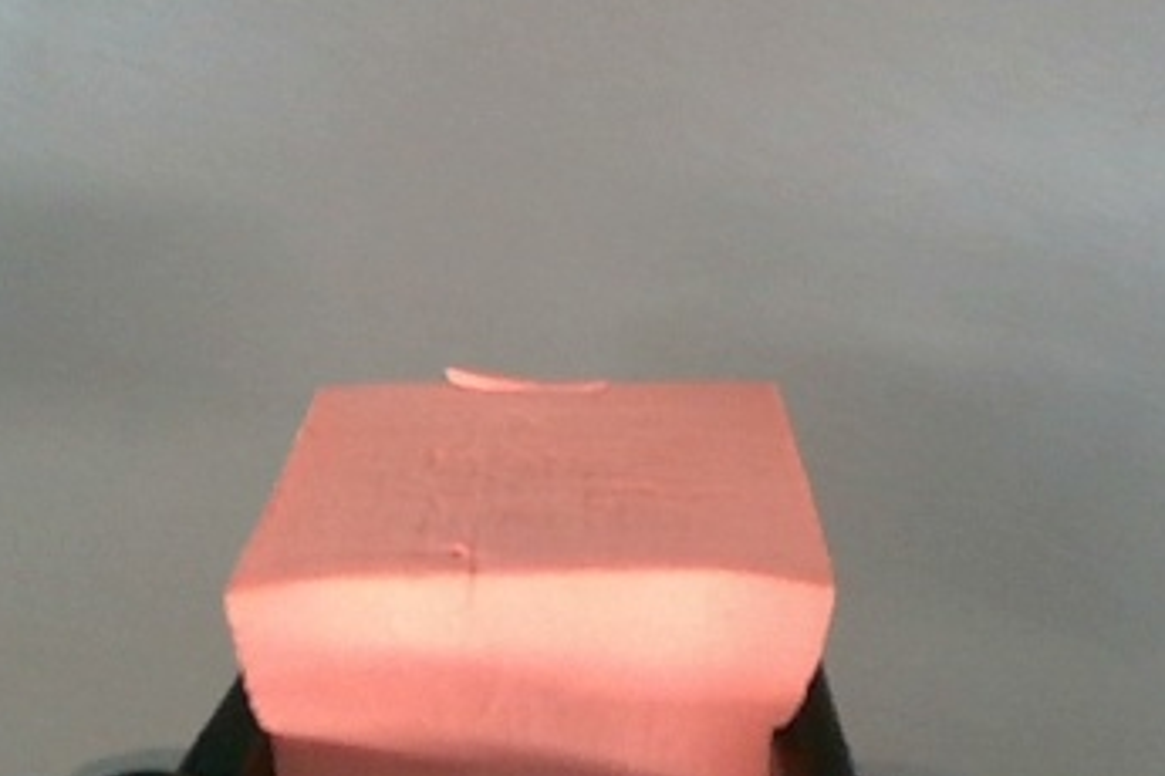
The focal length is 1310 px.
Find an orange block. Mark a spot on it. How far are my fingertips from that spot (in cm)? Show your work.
Where the fingertips would meet: pixel (539, 741), depth ≈ 16.4 cm
Orange block: pixel (531, 605), depth ≈ 12.8 cm
Ahead = object depth - fingertip depth = 12.8 - 16.4 = -3.6 cm
Right of the fingertips ≈ 0.2 cm
Down from the fingertips ≈ -2.7 cm
Distance = √(ahead² + right² + down²) = √((-3.6)² + 0.2² + (-2.7)²) = 4.5 cm
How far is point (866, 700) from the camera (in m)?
0.434
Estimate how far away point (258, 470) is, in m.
0.409
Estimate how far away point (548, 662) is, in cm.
12.9
